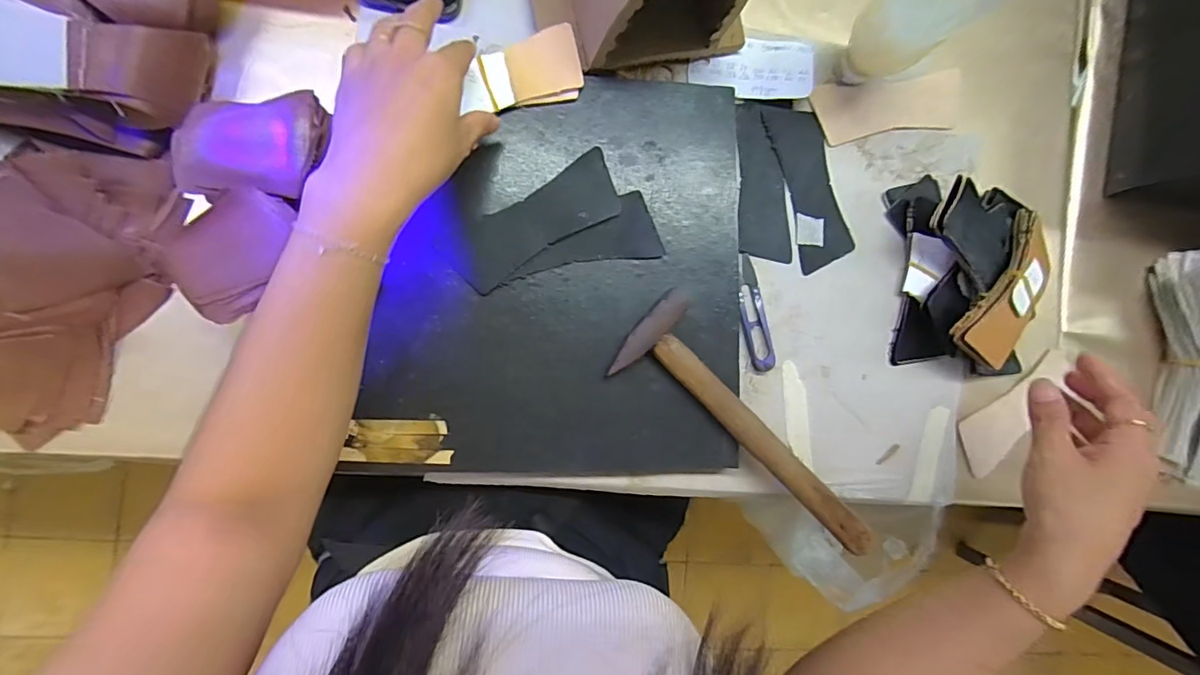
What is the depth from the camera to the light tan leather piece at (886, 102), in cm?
44.0
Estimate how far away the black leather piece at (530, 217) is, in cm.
38.4
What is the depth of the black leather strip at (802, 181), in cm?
43.6
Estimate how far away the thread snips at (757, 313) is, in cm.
42.4
